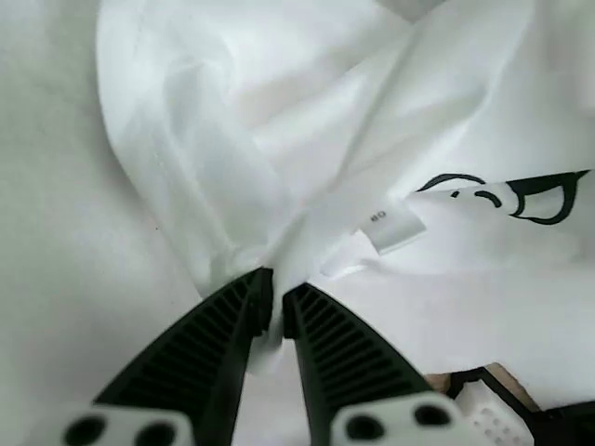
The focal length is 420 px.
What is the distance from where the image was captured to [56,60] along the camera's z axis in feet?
0.500

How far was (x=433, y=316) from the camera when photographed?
0.689ft

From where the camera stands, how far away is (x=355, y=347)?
98 millimetres

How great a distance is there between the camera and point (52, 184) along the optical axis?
0.174 meters

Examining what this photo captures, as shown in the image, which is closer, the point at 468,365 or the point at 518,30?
the point at 518,30

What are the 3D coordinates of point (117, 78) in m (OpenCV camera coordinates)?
(-0.062, -0.050, 0.145)

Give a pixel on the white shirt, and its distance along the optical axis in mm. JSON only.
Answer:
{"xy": [307, 139], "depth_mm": 158}

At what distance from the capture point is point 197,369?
9.1cm

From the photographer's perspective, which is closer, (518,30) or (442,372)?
(518,30)

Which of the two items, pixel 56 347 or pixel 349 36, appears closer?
pixel 349 36

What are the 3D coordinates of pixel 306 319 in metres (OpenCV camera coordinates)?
(0.002, 0.026, 0.112)

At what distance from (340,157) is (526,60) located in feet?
0.244

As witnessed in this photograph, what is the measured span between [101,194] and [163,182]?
0.131ft

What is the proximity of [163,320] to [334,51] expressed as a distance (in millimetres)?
146

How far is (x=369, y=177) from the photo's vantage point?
0.154m

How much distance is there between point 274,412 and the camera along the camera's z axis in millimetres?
239

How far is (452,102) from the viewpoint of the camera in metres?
0.152

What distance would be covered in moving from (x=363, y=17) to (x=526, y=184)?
9.7 centimetres
